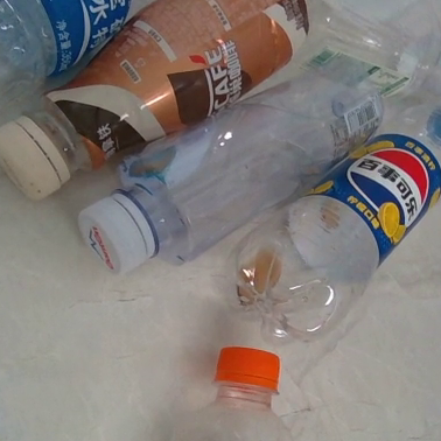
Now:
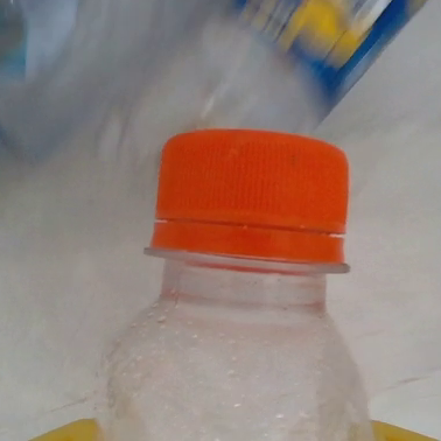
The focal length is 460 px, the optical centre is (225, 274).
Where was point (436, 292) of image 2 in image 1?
[397, 403]
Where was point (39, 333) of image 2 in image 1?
[134, 399]
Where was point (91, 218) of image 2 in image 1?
[188, 311]
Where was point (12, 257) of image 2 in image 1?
[125, 332]
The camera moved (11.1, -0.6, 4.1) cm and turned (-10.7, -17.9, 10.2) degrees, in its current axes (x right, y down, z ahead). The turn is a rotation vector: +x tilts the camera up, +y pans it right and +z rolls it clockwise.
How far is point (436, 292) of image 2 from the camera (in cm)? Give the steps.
Match in image 1: (397, 403)
Lens distortion: small
Corrected for the turn = (397, 403) rotated by (10.7, 17.9, -10.2) degrees = (597, 278)
Parallax in x = 597 - 436 = 161 px
Pixels from centre = 597 - 225 = 372 px
Depth = (focal length · move right - pixels from centre · move ahead) / parallax = (460 · 11.1 - 372 · 4.1) / 161 = (5106 - 1525.2) / 161 = 3580.8 / 161 = 22.2 cm
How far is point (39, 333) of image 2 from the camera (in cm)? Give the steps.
Match in image 1: (134, 399)
Lens distortion: small
Corrected for the turn = (134, 399) rotated by (10.7, 17.9, -10.2) degrees = (295, 310)
Parallax in x = 295 - 39 = 256 px
Pixels from centre = 295 - 225 = 70 px
Depth = (focal length · move right - pixels from centre · move ahead) / parallax = (460 · 11.1 - 70 · 4.1) / 256 = (5106 - 287) / 256 = 4819 / 256 = 18.8 cm
